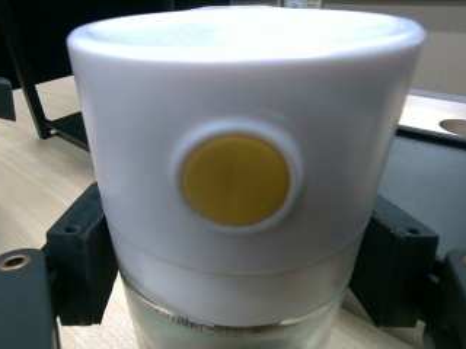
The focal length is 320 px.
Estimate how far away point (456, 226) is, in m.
0.216
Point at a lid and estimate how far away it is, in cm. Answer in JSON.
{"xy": [238, 109], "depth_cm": 4.3}
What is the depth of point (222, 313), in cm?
6.3
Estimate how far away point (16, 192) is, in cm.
28.6
